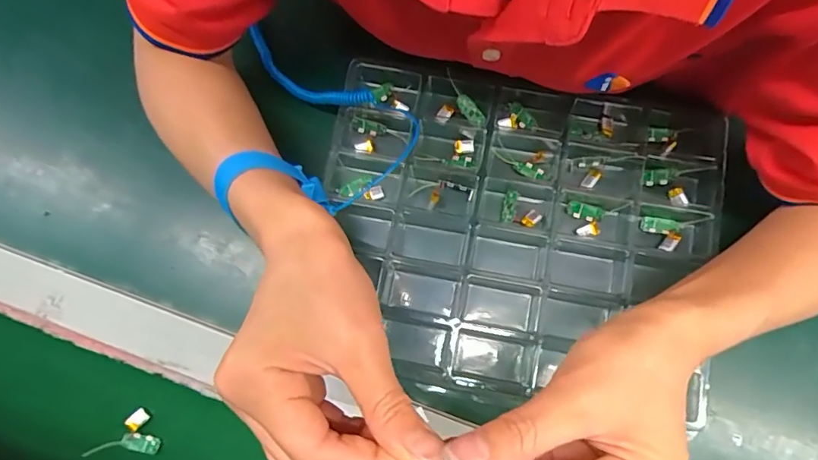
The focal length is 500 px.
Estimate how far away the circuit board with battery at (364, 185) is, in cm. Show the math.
Opposite edges: (339, 189), (384, 195)
Real size ≈ 3.7 cm
Apparent size = √((384 - 339)² + (195 - 189)²) = 45 px
Depth = focal length · real size / apparent size = 500 · 3.7 / 45 = 41.1 cm
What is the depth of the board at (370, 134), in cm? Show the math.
Opposite edges: (368, 119), (368, 153)
Real size ≈ 2.8 cm
Apparent size = 153 - 119 = 34 px
Depth = focal length · real size / apparent size = 500 · 2.8 / 34 = 41.2 cm
